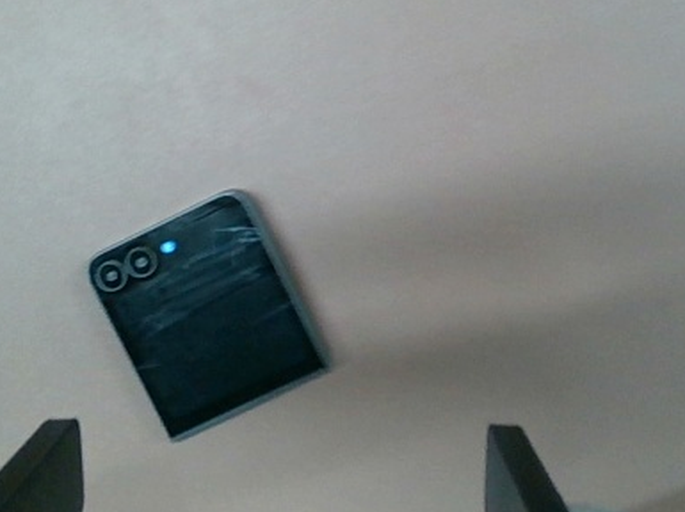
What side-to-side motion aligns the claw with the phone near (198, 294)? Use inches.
Left 1.8 inches

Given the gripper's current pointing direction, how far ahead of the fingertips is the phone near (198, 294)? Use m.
0.126 metres

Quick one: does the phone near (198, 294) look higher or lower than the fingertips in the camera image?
Higher

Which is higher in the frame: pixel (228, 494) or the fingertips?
The fingertips

